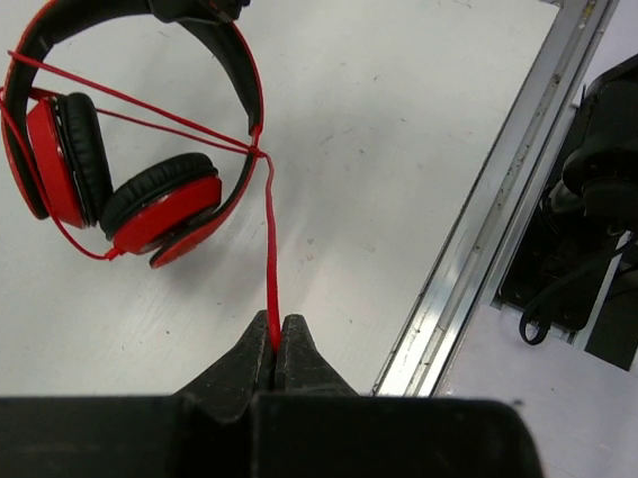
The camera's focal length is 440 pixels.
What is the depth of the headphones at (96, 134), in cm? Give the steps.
Real size ≈ 17.2 cm
Edges: (5, 147), (263, 111)
Apparent size = √((263 - 5)² + (147 - 111)²) = 260 px
Depth = focal length · real size / apparent size = 440 · 17.2 / 260 = 29.1 cm
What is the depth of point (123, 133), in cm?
45.6
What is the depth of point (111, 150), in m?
0.452
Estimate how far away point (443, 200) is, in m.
0.397
